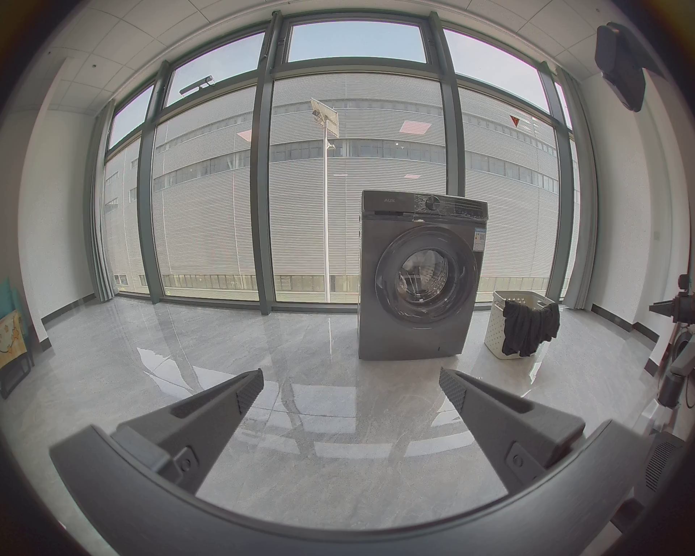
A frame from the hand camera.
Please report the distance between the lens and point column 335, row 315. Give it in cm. 147.0 centimeters.
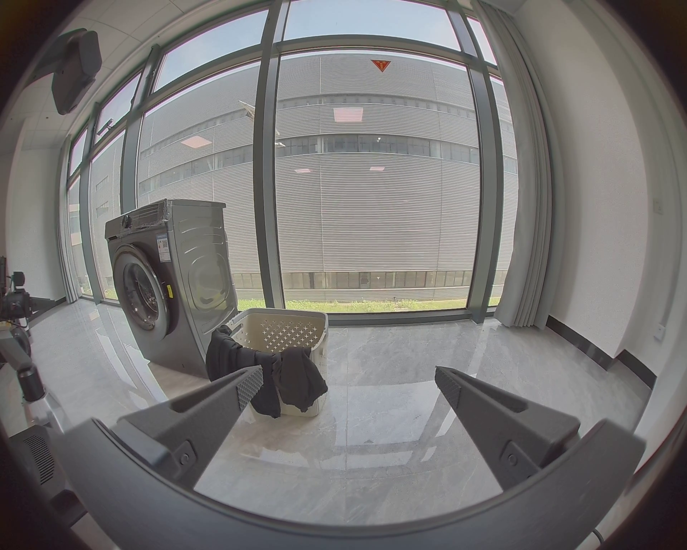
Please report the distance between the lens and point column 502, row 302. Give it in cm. 108.2 centimeters.
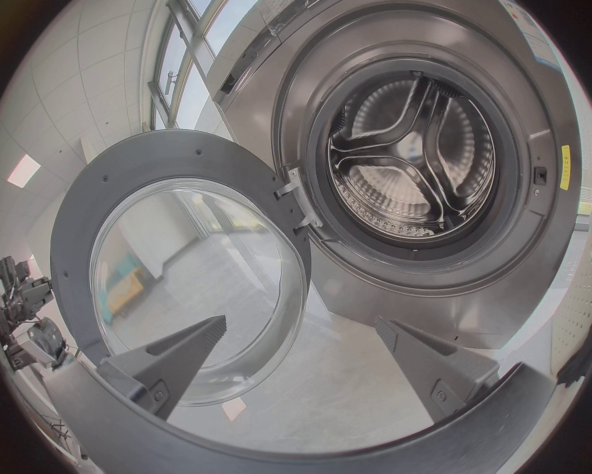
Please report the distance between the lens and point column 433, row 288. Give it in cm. 23.2 centimeters.
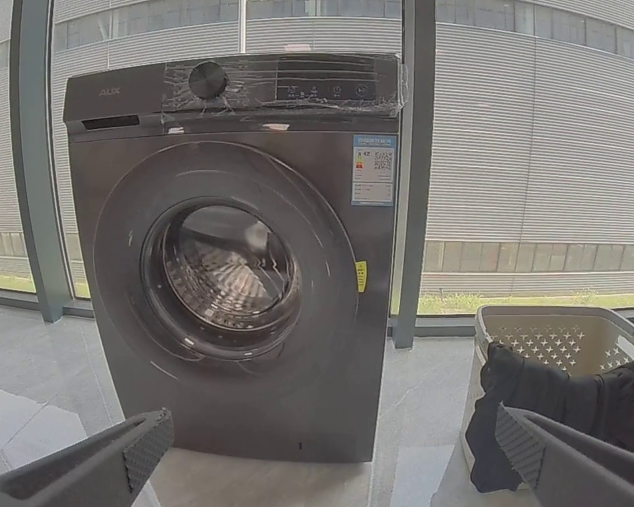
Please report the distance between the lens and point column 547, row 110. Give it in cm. 104.9 centimeters.
